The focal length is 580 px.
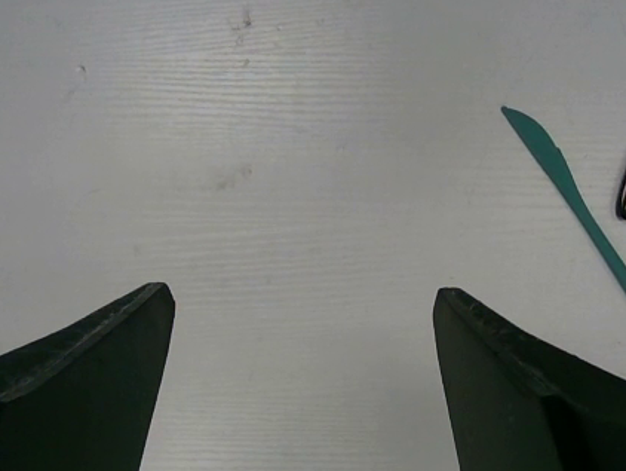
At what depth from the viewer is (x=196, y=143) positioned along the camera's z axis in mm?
325

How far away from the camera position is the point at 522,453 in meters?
0.086

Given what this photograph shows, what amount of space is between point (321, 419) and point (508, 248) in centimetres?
14.3

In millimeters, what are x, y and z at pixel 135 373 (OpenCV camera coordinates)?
(-38, 29, 124)

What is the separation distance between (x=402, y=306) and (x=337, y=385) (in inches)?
2.27

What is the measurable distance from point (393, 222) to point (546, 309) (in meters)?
0.099

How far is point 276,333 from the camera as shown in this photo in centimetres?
32.8

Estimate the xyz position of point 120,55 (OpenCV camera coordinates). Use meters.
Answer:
(-0.107, -0.100, 0.324)

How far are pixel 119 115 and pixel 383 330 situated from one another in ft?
0.626

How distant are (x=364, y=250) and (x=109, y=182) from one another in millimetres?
148

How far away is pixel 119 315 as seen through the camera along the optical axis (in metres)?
0.119

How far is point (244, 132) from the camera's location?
12.74 inches

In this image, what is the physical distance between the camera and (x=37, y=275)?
0.330 metres

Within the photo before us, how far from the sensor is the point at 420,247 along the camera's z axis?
324 mm

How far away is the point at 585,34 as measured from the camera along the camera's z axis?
31.6 centimetres

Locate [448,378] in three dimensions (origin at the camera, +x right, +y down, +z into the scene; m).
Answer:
(0.032, 0.034, 0.136)

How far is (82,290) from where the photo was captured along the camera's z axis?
33.0 centimetres

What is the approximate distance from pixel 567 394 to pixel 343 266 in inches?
9.75
